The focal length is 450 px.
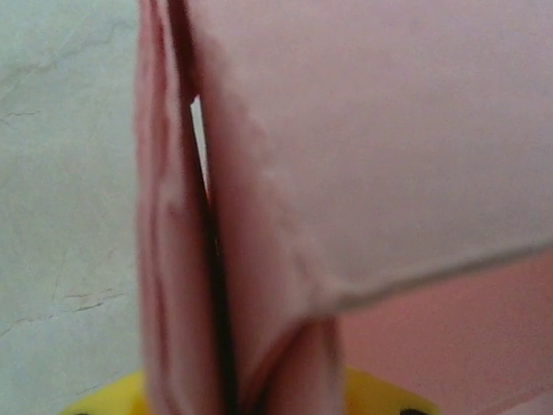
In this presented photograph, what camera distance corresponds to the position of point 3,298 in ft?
0.424

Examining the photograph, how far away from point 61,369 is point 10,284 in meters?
0.033

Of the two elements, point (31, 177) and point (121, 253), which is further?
point (121, 253)

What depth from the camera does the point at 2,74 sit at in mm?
129

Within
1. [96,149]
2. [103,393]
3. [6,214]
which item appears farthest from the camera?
[96,149]

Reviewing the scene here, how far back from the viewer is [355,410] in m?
0.068

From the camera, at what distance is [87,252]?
147mm

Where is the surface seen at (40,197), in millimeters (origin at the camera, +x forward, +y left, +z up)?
(137, 75, 3)

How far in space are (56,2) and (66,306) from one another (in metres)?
0.101

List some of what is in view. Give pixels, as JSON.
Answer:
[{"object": "paper box", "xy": [395, 89]}]

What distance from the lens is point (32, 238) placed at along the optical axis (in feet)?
0.443

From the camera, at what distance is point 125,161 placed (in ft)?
0.518

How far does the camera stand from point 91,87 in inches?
5.89

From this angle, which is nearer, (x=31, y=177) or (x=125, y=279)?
(x=31, y=177)

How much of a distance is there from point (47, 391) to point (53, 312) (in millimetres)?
25

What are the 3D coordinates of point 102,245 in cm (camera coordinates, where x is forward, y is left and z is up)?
(15.1, 6.0, -1.3)

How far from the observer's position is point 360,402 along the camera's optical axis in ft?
0.225

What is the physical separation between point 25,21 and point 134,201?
0.069 m
